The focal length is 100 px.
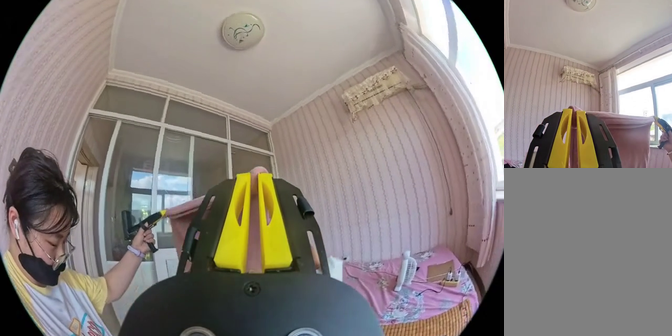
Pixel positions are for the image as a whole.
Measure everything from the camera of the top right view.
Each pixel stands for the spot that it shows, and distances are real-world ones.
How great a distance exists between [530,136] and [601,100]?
2655 millimetres

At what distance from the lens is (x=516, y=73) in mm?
2291

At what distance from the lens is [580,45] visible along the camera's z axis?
3.041 m

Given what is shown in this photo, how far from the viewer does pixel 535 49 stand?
2.862 metres

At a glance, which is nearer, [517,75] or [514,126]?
[514,126]

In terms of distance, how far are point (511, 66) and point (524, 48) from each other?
0.771m

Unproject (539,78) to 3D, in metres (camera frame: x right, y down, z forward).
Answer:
(-1.400, -0.223, 2.658)

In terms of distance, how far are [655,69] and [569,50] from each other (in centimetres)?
279.6

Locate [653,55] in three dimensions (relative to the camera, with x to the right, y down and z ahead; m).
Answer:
(2.119, -1.027, 2.836)

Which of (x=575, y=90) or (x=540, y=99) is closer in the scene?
(x=540, y=99)

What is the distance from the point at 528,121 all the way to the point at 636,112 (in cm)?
314.2

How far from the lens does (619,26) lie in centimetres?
246.3

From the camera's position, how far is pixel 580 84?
340.7 centimetres

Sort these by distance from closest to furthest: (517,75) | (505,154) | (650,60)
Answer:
1. (505,154)
2. (517,75)
3. (650,60)

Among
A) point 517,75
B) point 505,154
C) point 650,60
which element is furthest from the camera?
point 650,60

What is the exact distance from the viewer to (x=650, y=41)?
268.4cm

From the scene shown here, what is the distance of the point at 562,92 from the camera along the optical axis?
2931mm

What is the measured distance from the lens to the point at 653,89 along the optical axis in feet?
8.568

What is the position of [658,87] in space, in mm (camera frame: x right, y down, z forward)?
(2087, -5, 2515)

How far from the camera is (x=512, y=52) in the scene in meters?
2.407

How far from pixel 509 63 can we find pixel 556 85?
1599mm

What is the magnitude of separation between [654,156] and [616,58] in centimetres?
333.7

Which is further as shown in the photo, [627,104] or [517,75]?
[627,104]
